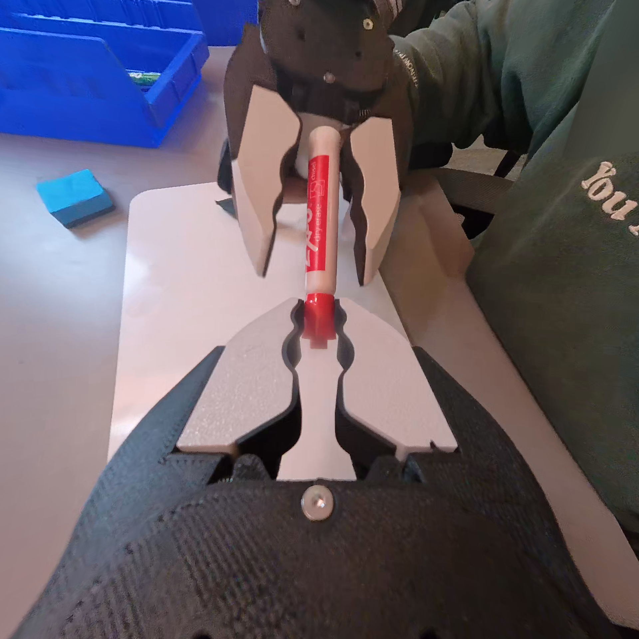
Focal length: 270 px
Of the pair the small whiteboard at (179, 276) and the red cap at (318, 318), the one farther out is the small whiteboard.
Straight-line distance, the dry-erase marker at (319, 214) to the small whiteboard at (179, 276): 16.6 centimetres.
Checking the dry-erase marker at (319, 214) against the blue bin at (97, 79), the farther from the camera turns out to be the blue bin.
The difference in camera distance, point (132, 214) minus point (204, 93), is -12.3 centimetres.
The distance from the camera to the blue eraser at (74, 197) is 26.0 centimetres.
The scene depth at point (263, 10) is 13.7 centimetres.
